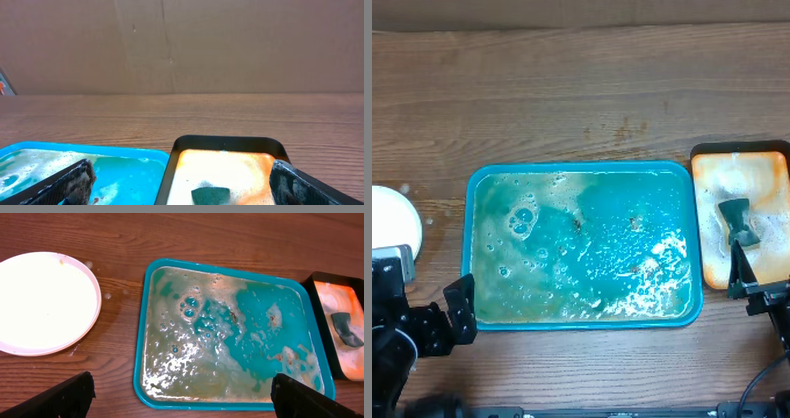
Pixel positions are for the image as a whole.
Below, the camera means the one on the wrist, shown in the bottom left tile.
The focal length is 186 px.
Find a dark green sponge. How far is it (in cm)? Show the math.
Position in the image: (347, 321)
Edges: (338, 312), (354, 347)
Apparent size = √((354 - 338)² + (347 - 312)²) = 38 px
Physical size ≈ 8.5 cm
Depth = focal length × physical size / apparent size = 186 × 8.5 / 38 = 41.6 cm
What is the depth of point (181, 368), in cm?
34.1
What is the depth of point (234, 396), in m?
0.344
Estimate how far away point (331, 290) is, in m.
0.505
